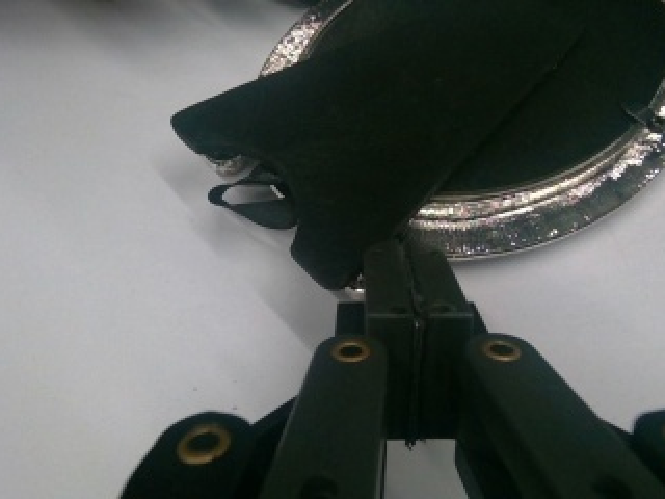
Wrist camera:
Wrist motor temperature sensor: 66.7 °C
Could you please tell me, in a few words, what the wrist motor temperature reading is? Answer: It is 66.7 °C
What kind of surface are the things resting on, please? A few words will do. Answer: A plain, whitish flat surface
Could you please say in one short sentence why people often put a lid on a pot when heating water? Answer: A lid traps heat so the water warms up faster.
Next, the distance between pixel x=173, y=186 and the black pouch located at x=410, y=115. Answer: That's roughly 70 millimeters.
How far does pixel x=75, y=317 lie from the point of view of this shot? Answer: Roughly 114 millimeters.
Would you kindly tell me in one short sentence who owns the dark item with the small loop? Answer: I'm sorry, but I can't tell who owns it from a photo.
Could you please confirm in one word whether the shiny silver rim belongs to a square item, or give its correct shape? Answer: Round
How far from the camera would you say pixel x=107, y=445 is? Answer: Maybe 99 millimeters.
